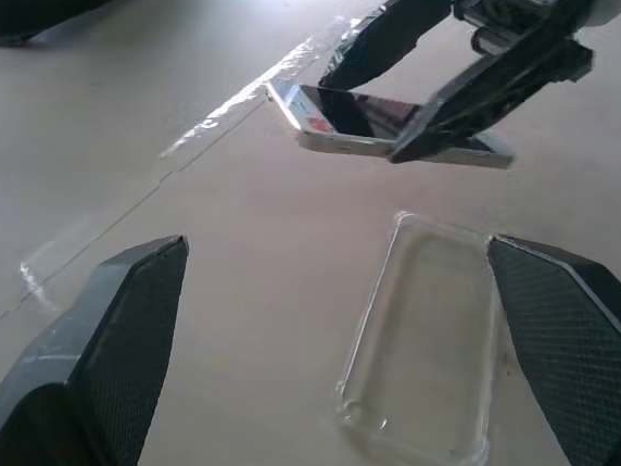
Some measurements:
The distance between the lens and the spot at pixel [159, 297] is 3.2 inches.
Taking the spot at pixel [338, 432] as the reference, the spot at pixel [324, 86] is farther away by 2.6 inches.
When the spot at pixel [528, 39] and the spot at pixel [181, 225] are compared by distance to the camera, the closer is the spot at pixel [528, 39].
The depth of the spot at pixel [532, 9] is 6.5 inches.
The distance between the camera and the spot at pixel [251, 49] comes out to 13.6 inches.
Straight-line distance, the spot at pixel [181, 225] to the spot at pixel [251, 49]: 7.7 inches.
